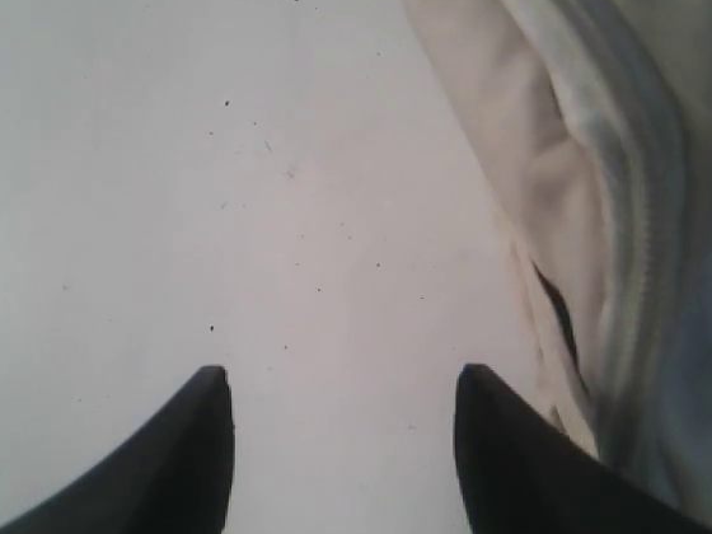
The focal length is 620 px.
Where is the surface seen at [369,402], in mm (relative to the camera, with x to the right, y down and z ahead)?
(6, 60, 281)

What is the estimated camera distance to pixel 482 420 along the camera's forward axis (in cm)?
10.1

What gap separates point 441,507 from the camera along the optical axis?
0.28m

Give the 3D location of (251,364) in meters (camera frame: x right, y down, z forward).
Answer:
(-0.049, 0.046, 0.293)

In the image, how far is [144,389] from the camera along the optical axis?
306mm

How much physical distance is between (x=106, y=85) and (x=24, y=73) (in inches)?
1.90

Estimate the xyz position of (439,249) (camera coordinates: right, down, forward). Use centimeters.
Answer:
(3.6, -0.8, 27.3)

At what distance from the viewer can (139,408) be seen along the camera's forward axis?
30.7 centimetres

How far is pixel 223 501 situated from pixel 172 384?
20.3 cm

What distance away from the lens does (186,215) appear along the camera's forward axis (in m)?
0.30

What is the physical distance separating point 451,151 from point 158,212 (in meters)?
0.14

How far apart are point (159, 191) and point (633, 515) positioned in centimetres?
27.0

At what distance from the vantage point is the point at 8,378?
0.32 meters

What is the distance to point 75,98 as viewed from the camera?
0.31m

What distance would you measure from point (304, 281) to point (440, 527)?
12.1 cm

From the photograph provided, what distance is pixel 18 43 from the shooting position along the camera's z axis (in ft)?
1.04

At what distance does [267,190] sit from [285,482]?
135mm

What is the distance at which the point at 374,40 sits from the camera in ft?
0.91
